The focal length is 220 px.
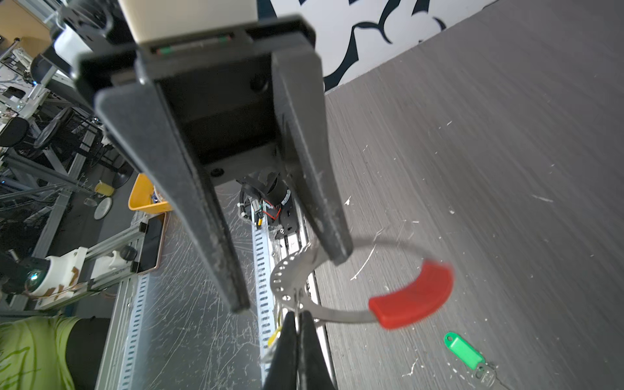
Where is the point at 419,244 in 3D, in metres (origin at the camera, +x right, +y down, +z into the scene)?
(0.207, 0.075, 0.370)

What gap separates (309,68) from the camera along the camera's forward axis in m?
0.084

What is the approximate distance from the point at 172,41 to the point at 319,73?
60mm

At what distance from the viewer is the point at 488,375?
0.909 ft

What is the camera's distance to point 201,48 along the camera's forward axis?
0.279 feet

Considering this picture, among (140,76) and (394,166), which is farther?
(394,166)

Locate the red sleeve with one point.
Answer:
(415,296)

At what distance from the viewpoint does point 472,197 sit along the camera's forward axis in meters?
0.366

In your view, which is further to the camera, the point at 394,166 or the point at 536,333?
the point at 394,166

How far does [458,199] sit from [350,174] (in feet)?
0.645

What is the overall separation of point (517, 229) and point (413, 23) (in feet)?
1.764

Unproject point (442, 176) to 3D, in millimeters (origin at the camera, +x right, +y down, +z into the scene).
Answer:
(265, -34, 399)

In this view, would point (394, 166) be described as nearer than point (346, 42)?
Yes

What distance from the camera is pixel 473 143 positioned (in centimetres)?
40.0

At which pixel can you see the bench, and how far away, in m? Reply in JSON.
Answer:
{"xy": [506, 135], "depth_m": 0.383}

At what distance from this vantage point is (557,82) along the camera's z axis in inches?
15.13

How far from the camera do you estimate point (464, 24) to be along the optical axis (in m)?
0.516

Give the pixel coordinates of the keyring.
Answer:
(287,266)

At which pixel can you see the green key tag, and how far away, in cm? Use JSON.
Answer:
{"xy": [462, 348], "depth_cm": 29.6}

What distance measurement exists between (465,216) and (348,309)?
9.54 inches

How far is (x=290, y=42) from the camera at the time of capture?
8.9 centimetres
